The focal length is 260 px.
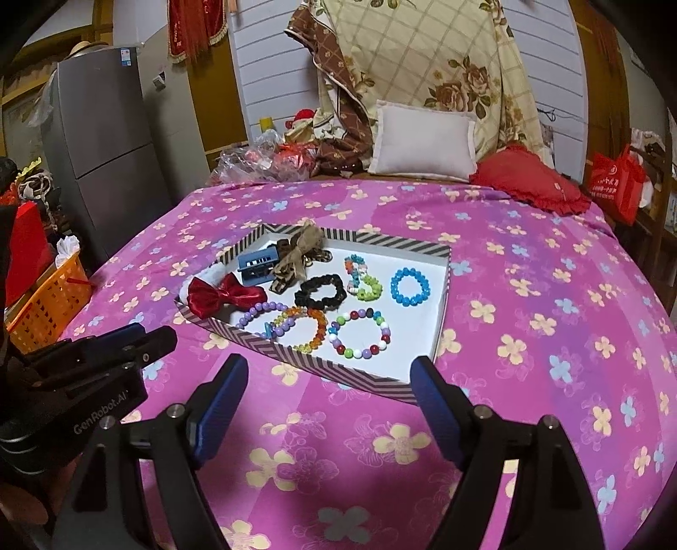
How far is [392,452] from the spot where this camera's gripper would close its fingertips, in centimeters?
12.0

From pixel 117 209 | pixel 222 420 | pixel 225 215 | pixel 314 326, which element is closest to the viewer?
pixel 222 420

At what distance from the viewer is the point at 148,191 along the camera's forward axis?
1135mm

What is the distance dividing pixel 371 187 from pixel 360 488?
65.0cm

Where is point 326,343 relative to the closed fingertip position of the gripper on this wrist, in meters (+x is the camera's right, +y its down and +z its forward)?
(-0.001, 0.022, 0.147)

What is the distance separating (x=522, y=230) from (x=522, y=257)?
4.70 inches

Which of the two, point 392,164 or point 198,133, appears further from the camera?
point 198,133

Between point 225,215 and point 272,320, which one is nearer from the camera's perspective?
point 272,320

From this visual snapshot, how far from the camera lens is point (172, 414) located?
70 mm

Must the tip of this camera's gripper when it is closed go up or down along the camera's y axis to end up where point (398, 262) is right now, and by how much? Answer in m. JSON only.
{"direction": "up", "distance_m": 0.076}

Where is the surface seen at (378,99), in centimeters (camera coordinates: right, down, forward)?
(21.8, -80.0, 86.1)

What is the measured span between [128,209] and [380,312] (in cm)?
141.8

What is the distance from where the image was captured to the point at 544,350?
214 mm

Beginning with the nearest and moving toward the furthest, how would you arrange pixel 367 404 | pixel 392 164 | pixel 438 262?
pixel 367 404 → pixel 438 262 → pixel 392 164

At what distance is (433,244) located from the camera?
1.114ft

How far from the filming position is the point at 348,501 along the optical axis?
149mm

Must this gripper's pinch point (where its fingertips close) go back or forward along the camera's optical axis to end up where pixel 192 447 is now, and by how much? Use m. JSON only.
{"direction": "back", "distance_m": 0.067}

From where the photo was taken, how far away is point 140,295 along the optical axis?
0.408m

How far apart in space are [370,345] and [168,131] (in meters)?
1.878

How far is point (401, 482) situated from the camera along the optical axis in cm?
15.5

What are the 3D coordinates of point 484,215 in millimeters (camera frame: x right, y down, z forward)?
(346, -161, 474)

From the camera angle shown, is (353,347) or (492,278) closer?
(353,347)

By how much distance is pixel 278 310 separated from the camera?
0.327m

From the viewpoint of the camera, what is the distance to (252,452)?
0.621ft

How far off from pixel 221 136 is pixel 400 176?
1043mm

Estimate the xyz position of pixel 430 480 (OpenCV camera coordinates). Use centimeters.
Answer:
(8.1, 15.0, 15.0)

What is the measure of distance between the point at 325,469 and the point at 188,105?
1803mm
